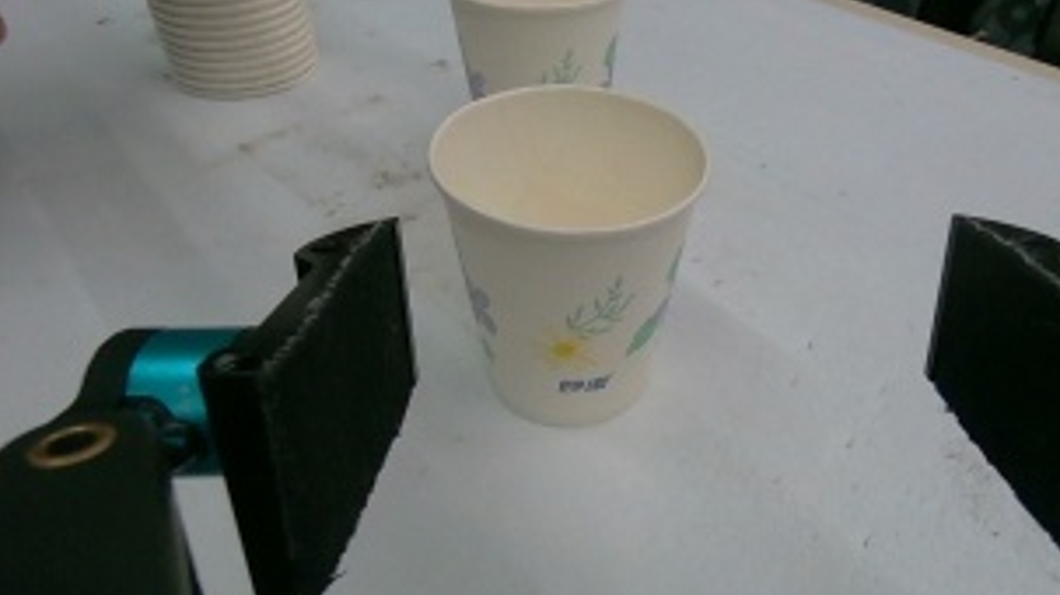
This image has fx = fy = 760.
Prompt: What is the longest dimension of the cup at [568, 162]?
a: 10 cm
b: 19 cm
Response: a

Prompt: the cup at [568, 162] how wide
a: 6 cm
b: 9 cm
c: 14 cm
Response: a

